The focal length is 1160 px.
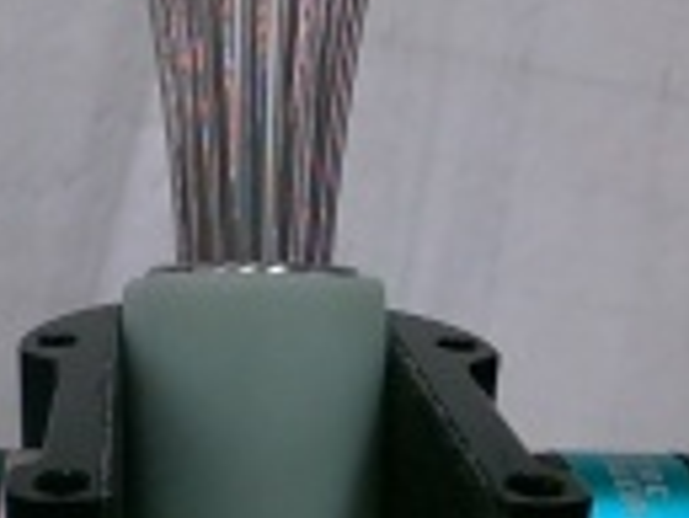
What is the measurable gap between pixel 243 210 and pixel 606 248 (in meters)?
0.12

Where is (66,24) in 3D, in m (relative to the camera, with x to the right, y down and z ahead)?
(-0.050, -0.042, 0.206)

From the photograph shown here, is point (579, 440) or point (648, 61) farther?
point (648, 61)

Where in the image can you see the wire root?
(253, 237)

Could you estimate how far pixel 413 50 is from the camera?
8.39 inches

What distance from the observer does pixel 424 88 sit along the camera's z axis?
0.694ft

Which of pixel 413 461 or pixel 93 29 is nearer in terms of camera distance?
pixel 413 461

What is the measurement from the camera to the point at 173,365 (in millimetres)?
82

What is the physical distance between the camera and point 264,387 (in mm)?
81

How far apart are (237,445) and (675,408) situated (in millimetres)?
136

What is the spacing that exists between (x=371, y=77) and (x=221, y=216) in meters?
0.12

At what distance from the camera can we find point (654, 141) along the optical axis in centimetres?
21.4

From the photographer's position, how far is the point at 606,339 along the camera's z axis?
203 millimetres

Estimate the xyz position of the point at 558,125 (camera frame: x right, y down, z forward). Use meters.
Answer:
(0.036, -0.023, 0.213)

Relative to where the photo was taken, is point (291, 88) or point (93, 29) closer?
point (291, 88)

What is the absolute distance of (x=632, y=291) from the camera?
8.11 inches

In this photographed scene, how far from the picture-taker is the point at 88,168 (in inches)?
7.84
